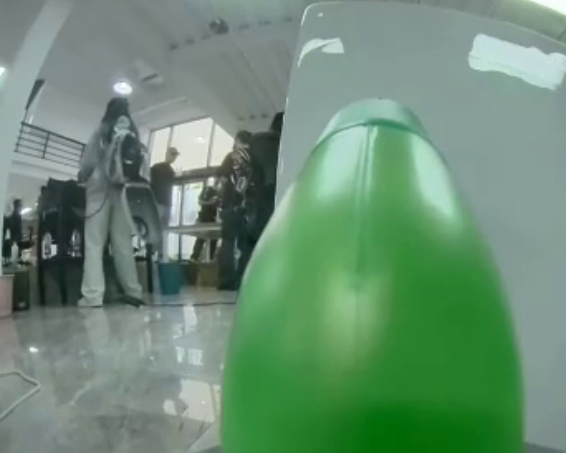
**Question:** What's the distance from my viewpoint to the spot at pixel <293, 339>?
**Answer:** 101 mm.

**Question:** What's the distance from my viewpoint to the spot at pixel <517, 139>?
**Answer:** 184 mm.

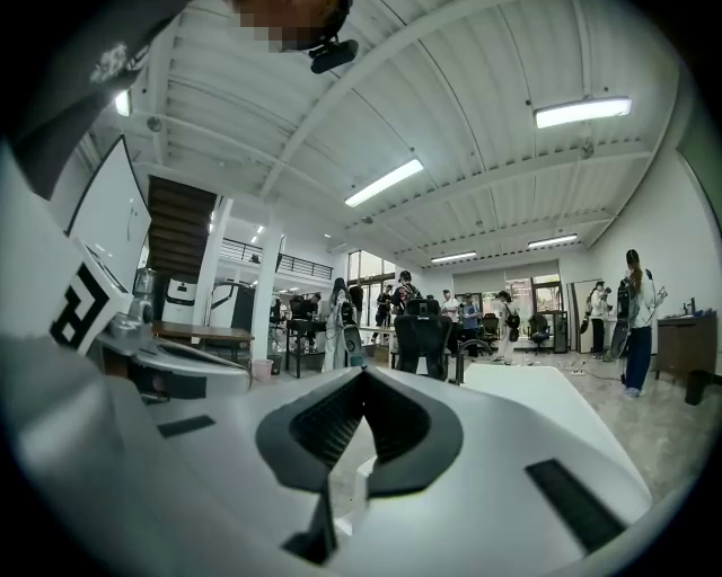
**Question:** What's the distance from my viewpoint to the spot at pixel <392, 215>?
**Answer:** 2932 mm.

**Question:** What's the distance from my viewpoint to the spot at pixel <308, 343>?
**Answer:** 2731 mm.

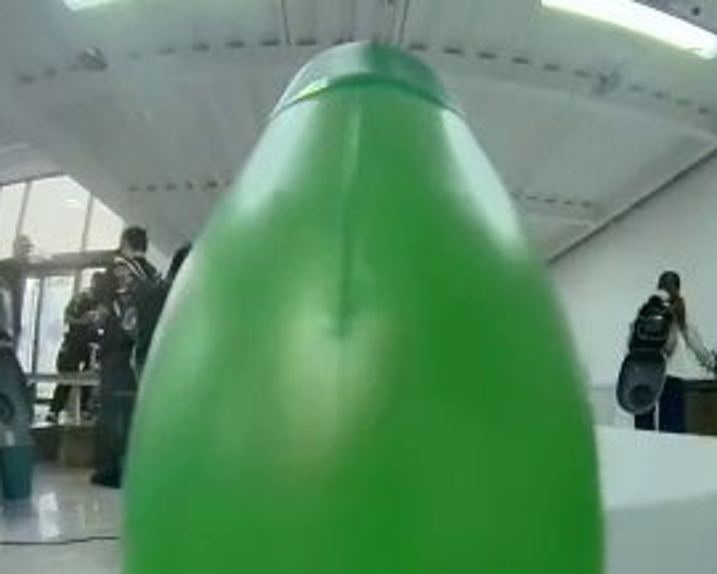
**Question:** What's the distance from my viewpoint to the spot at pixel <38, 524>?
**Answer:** 1395 mm.

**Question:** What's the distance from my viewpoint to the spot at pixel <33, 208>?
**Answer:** 6352 mm.

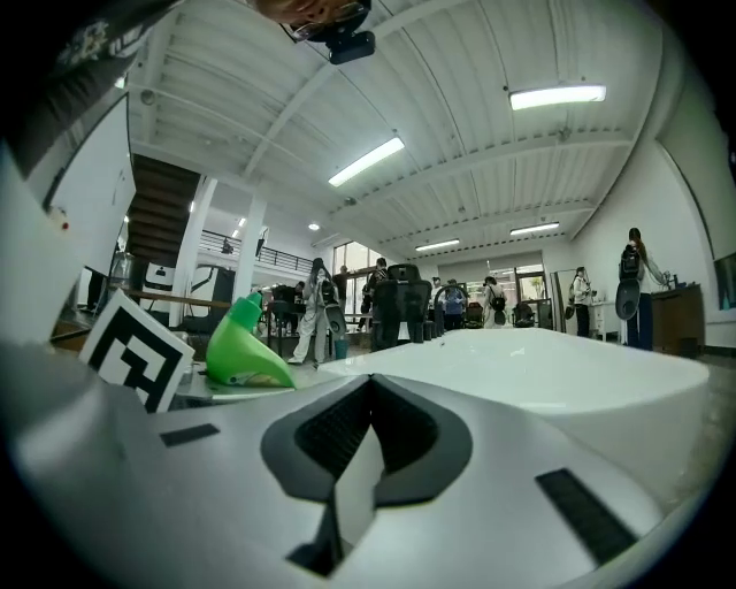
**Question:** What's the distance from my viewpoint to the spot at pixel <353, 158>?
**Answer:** 2220 mm.

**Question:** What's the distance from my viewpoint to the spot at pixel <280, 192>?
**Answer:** 2699 mm.

